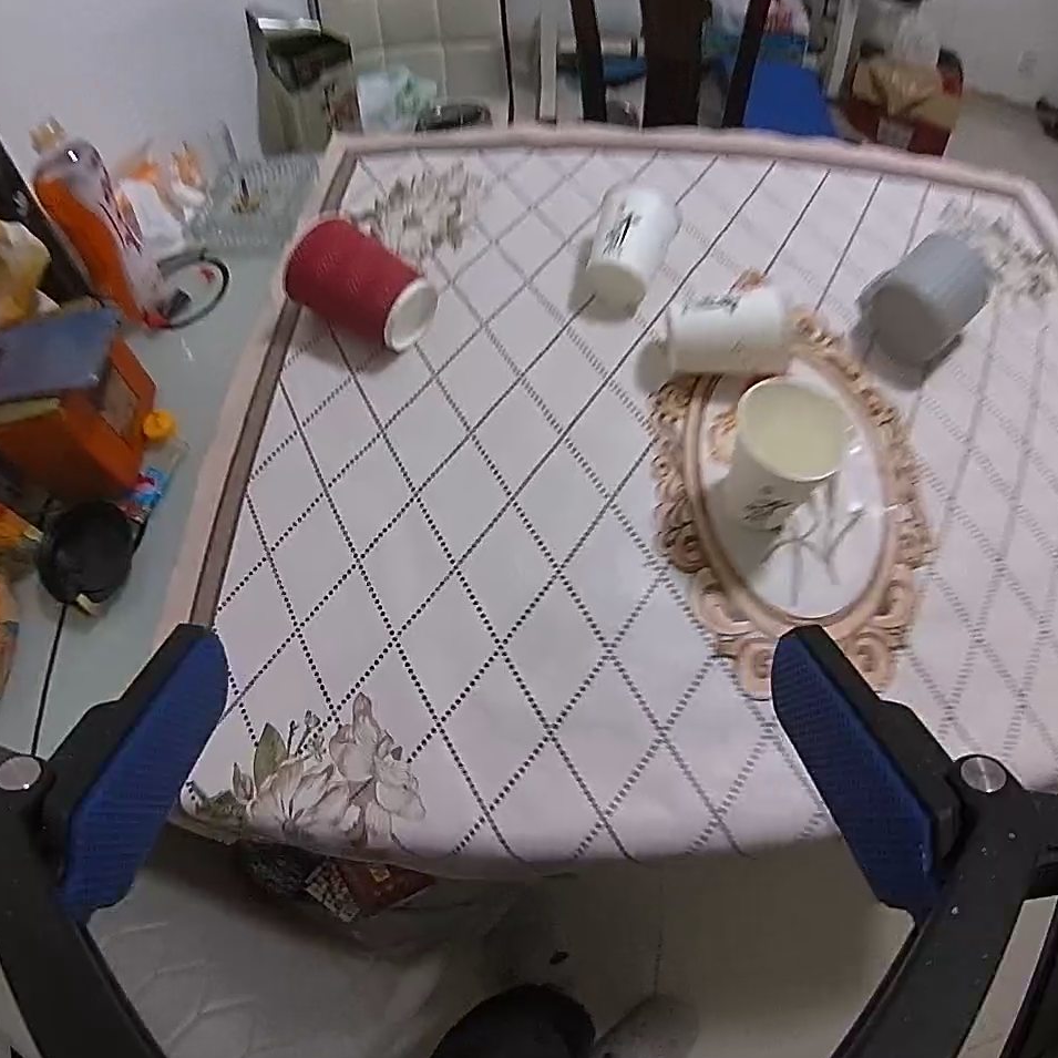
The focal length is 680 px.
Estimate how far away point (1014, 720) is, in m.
0.336
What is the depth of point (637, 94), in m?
2.053
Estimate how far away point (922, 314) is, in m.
0.465
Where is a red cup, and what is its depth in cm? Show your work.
Position in the image: (363, 288)
Edge pixels: (337, 325), (384, 247)
Span in pixels = √((384 - 337)² + (325 - 247)²) = 91 px
Real span ≈ 7.3 cm
Distance from the camera = focal length × real span / span in pixels = 680 × 7.3 / 91 = 54.5 cm
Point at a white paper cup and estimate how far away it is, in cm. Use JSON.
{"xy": [794, 433], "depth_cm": 38.2}
